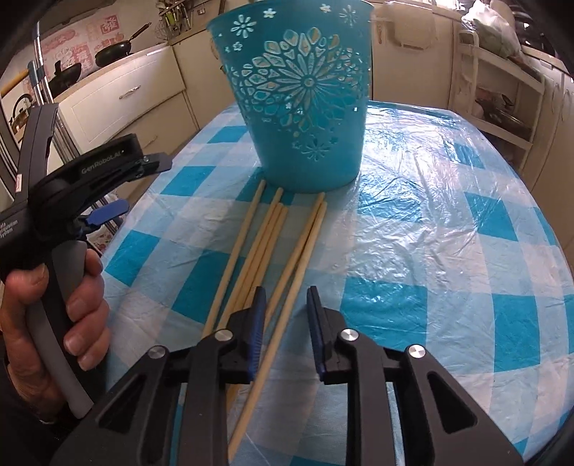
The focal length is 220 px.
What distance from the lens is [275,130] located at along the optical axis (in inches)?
5.63

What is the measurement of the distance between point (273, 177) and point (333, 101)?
3.55 inches

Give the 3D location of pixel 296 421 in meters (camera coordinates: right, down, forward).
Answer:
(0.005, 0.092, 0.084)

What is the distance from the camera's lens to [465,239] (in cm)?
13.3

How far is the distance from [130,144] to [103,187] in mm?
33

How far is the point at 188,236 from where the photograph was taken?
0.179m

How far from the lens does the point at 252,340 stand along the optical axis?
0.249 feet

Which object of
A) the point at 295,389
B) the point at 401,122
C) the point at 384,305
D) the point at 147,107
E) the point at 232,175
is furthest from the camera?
the point at 147,107

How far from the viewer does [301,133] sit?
141mm

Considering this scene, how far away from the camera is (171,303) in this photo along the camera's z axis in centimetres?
13.9

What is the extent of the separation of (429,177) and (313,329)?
192 mm

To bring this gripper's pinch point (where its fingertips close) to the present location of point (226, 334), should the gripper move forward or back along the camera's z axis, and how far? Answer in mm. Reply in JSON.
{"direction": "back", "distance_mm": 53}

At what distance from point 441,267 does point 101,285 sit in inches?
9.73

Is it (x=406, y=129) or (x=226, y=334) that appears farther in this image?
(x=406, y=129)

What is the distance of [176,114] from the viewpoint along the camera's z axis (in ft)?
3.534

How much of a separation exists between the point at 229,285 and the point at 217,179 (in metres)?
0.134

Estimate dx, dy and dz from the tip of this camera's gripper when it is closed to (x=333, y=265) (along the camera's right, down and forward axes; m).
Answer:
(0.030, -0.020, 0.013)

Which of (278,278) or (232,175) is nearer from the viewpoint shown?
(278,278)

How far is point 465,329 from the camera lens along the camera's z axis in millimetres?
93

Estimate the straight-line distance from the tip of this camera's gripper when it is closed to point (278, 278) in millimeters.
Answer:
18

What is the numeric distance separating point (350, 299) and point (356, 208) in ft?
0.259

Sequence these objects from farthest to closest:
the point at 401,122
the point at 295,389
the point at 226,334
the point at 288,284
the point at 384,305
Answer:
the point at 401,122, the point at 288,284, the point at 384,305, the point at 295,389, the point at 226,334

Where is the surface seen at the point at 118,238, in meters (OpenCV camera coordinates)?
(-0.187, -0.002, 0.194)

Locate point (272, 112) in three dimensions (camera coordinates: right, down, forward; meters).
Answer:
(-0.009, -0.086, 0.130)

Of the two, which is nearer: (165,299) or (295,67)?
(295,67)

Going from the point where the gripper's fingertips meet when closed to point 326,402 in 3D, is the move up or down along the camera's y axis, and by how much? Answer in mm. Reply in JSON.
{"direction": "down", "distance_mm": 46}

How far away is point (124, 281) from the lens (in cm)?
15.7
